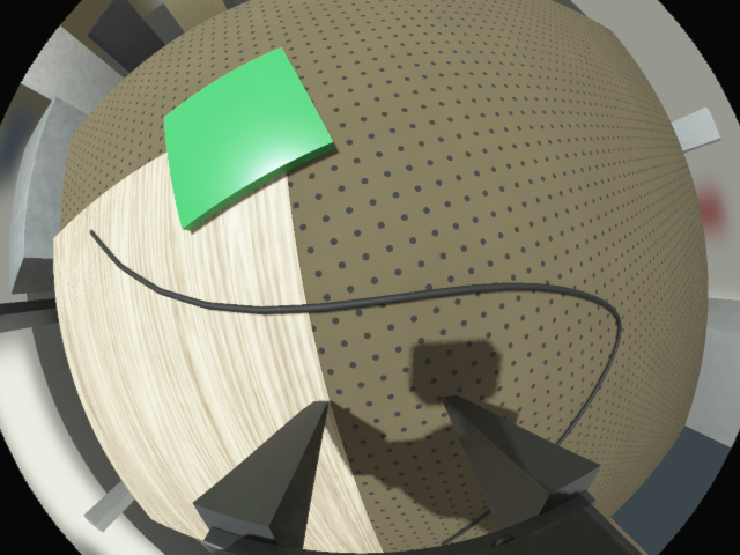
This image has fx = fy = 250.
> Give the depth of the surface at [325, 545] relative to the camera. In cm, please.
Approximately 12.2 centimeters
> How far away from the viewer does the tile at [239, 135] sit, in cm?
Approximately 10.8 centimeters
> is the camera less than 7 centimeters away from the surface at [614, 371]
Nope
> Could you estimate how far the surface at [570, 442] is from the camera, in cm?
Approximately 12.7 centimeters
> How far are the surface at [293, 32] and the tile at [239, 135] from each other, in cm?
Approximately 10.6 centimeters
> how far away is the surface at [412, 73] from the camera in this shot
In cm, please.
Approximately 11.8 centimeters
